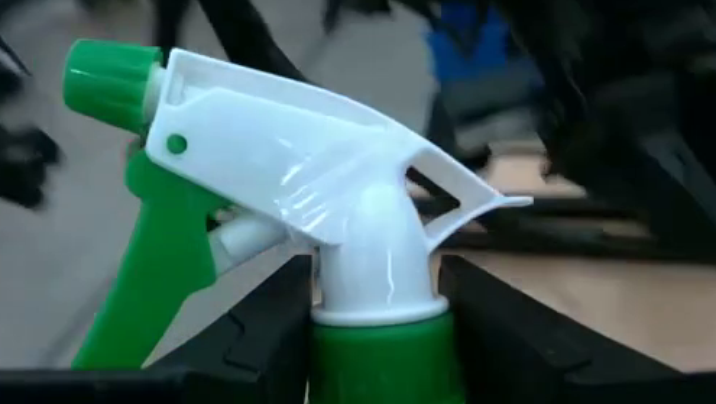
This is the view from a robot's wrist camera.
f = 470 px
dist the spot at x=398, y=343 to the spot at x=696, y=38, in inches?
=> roughly 7.0 inches
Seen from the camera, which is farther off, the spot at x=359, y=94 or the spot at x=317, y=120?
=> the spot at x=359, y=94
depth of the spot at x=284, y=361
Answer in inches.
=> roughly 2.8 inches
